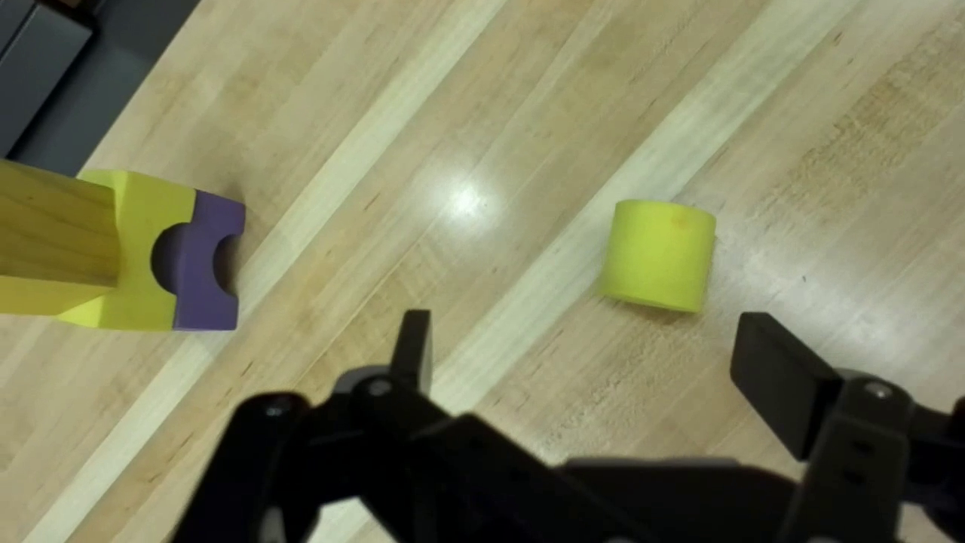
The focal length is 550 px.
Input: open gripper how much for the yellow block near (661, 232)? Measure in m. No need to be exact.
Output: About 0.04 m.
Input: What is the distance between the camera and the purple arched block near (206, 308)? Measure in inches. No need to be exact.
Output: 12 in from the camera.
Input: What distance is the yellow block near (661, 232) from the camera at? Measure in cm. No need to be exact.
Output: Around 20 cm.
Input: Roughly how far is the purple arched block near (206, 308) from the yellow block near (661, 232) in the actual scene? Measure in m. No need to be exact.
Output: Roughly 0.24 m.
